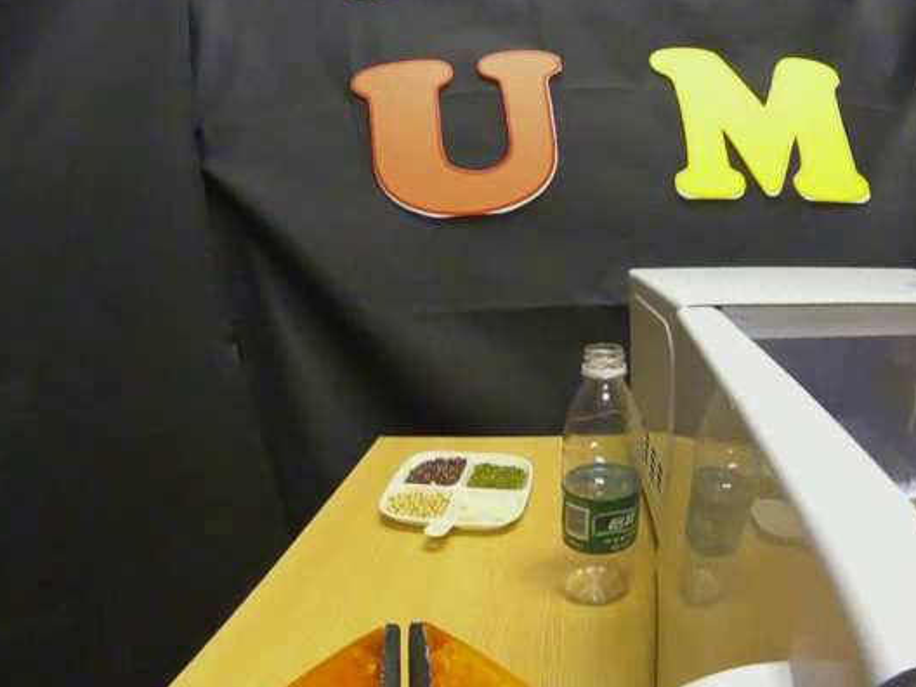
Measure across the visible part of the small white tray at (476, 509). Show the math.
True size ≈ 15.3 cm
Opposite edges: (384, 489), (528, 500)
Size in the image = √((528 - 384)² + (500 - 489)²) = 144 px
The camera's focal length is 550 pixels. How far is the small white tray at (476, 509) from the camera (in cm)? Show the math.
Depth = focal length × true size / size in the image = 550 × 15.3 / 144 = 58.4 cm
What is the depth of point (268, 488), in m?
0.838
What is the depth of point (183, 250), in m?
0.693
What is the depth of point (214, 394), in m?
0.755
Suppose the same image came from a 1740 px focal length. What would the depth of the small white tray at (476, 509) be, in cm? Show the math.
Depth = focal length × true size / size in the image = 1740 × 15.3 / 144 = 184.9 cm
